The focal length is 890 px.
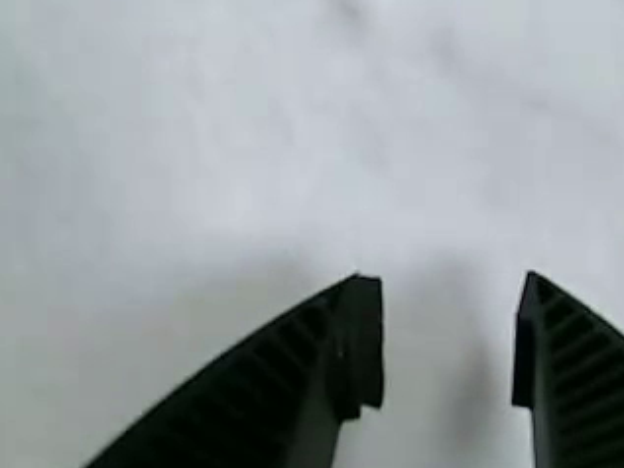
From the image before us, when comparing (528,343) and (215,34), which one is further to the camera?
(215,34)

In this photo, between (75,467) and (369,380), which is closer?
(369,380)

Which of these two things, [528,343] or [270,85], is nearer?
[528,343]

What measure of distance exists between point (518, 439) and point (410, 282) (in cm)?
2.8

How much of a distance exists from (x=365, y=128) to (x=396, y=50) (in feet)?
0.045

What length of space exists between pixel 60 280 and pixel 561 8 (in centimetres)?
9.4

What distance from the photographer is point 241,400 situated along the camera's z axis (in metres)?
0.106

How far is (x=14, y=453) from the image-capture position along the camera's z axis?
0.157 metres

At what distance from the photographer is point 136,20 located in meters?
0.154

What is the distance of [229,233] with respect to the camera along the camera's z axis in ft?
0.483

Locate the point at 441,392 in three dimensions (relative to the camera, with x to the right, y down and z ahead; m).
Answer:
(0.020, 0.024, 0.135)

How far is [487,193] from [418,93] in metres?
0.019

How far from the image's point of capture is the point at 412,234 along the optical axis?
0.138m

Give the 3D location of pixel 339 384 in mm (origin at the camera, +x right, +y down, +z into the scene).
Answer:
(4, 20, 119)

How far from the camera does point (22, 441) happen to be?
0.514 ft

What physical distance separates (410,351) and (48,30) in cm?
8.3

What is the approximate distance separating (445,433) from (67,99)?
84 millimetres

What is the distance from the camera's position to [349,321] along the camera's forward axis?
4.84 inches

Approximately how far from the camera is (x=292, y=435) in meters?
0.100

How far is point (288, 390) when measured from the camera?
108 millimetres

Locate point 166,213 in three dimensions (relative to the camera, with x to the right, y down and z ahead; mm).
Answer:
(-24, -4, 151)
